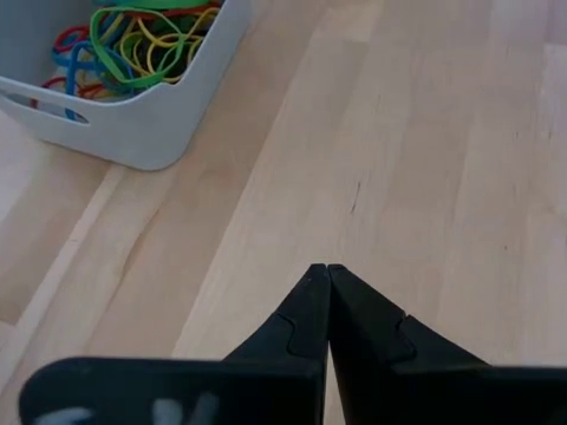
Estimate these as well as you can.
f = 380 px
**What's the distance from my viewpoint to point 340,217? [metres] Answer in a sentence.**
It's 0.255 m away.

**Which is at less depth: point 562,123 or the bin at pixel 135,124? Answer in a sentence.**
It's the bin at pixel 135,124.

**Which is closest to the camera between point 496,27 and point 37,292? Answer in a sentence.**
It looks like point 37,292 is nearer.

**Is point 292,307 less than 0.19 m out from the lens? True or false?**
True

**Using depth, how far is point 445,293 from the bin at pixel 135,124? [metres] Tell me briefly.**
About 0.208 m, straight-line.

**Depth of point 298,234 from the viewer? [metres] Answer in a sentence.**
It's roughly 0.249 m from the lens.

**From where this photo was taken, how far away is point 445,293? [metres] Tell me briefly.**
0.235 m.

